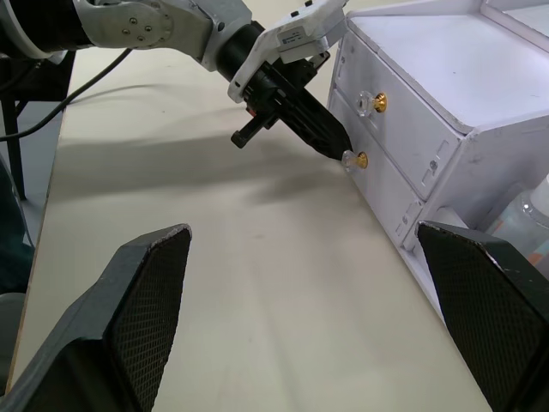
Question: Between the surface at 524,85 and the surface at 533,56, which is at greater depth?
Answer: surface at 533,56

Question: Between the surface at 38,249 and the surface at 472,361, which is at greater depth?
Answer: surface at 38,249

Question: Between the surface at 547,269 and the surface at 318,318, which is at greater depth?
Answer: surface at 318,318

Question: how far is it the surface at 524,85 to the surface at 472,361
Give it in cm. Leave out the unit.
Answer: 19.9

Question: What's the distance to the surface at 240,346 from the camera position in cm? Leave out the unit.
Answer: 20.7

Question: The surface at 547,269 is how far from the surface at 38,249 in cm? Leave out the unit.
Answer: 32.8

Question: How distant is the surface at 533,56 from the surface at 240,346 in cm? Leave out the unit.
Answer: 28.2

